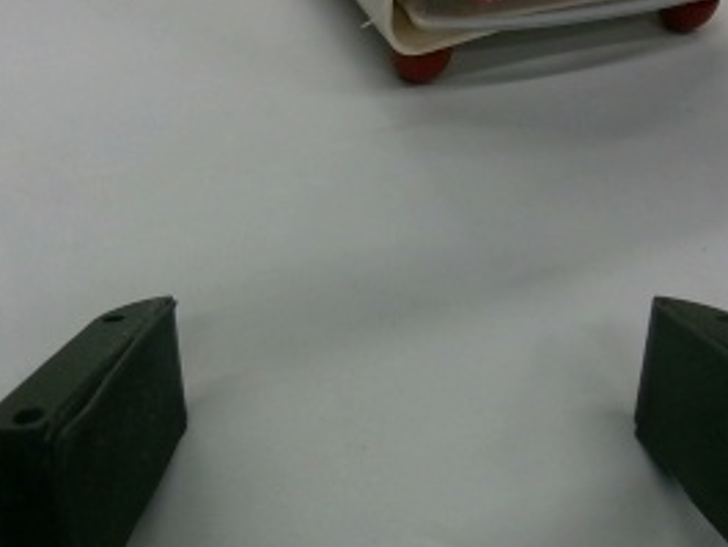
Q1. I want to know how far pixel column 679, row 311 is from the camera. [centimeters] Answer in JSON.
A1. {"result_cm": 8.4}

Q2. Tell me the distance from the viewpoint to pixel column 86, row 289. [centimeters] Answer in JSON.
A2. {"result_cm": 11.8}

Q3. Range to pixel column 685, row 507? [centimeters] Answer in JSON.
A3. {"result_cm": 9.2}

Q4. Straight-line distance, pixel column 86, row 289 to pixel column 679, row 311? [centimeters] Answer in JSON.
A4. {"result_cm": 10.5}

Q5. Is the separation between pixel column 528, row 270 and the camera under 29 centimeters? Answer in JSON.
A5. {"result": true}

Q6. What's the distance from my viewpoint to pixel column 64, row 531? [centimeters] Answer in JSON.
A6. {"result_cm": 6.0}

